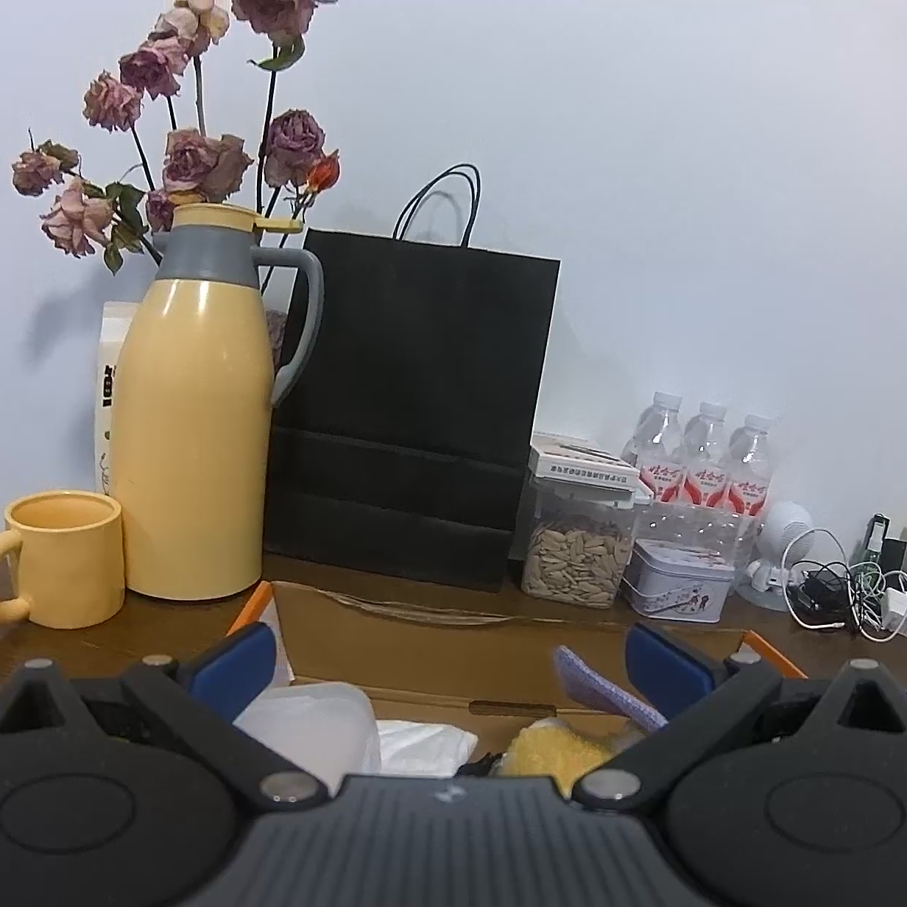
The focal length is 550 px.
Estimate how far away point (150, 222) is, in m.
0.402
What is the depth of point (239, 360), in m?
0.384
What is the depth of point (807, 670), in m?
0.440
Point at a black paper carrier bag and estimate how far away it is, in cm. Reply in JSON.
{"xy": [413, 411], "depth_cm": 51.3}
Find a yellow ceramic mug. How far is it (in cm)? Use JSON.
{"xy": [64, 556], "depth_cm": 30.3}
